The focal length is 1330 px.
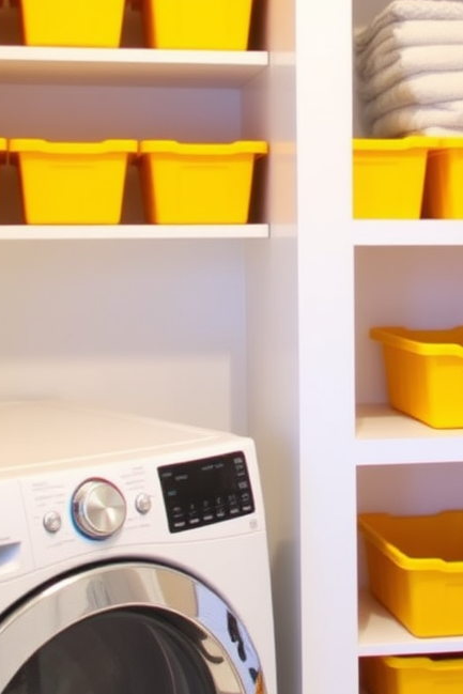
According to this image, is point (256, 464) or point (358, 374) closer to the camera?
point (256, 464)

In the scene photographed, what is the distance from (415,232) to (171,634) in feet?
2.39

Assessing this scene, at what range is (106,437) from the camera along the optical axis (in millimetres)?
2023

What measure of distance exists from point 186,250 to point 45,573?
3.05 feet

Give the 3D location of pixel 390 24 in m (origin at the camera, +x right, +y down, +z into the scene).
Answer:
(0.26, -0.53, 2.15)

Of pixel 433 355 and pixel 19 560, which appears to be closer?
pixel 19 560

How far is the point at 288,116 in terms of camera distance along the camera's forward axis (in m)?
2.10

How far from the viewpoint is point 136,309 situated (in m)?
2.53

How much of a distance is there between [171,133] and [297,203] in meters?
0.56

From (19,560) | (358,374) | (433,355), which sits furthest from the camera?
(358,374)

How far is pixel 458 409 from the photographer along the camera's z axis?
2.17m

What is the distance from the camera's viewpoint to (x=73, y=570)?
1792 millimetres

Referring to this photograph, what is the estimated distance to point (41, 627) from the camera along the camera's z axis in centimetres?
175

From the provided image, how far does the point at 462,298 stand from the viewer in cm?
254

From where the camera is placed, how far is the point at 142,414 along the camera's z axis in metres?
2.54

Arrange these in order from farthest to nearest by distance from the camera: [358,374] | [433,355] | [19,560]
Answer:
[358,374] → [433,355] → [19,560]

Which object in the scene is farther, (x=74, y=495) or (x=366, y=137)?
(x=366, y=137)

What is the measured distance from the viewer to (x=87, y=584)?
5.86 ft

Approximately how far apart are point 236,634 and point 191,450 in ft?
0.90

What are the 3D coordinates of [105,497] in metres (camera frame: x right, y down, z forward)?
(-0.17, 0.20, 1.81)

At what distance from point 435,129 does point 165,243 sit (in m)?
0.63

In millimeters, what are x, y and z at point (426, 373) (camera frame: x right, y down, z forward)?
(323, 44, 2185)

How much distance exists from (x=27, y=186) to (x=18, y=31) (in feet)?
1.35
